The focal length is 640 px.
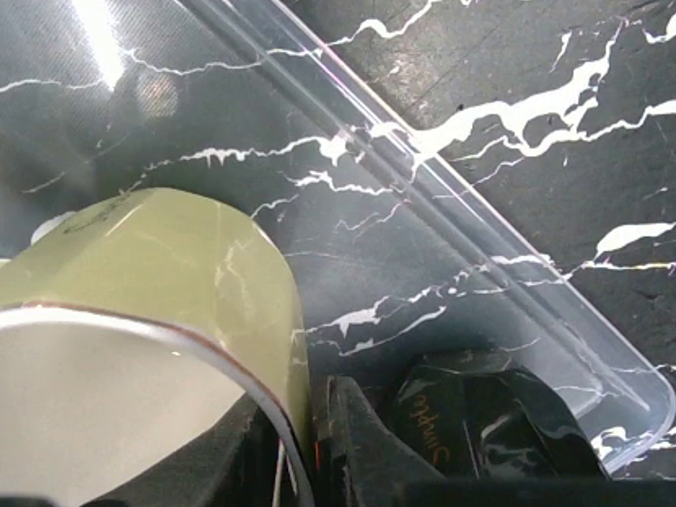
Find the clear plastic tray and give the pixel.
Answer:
(463, 194)

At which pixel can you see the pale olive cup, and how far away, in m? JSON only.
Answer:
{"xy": [139, 292], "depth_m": 0.111}

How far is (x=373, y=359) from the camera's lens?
243 millimetres

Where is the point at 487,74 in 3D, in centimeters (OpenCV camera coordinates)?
(4.5, -5.3, 19.6)

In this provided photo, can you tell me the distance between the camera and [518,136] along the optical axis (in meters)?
0.206

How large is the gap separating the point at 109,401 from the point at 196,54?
0.328ft

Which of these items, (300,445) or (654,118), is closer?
(300,445)

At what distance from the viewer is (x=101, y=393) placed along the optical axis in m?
0.163

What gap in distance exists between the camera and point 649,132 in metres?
0.209

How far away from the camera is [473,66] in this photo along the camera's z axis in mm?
195

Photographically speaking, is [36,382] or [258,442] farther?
[36,382]

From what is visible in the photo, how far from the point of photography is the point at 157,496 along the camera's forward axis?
7.4 centimetres

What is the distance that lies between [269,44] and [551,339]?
0.487 feet

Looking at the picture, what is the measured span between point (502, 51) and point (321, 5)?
0.179 feet

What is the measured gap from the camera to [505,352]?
0.244m

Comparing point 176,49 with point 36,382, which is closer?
point 36,382

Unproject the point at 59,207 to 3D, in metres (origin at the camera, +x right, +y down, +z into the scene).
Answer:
(-0.089, -0.014, 0.207)

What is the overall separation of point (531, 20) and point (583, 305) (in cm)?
10.5

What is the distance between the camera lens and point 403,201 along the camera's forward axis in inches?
8.41
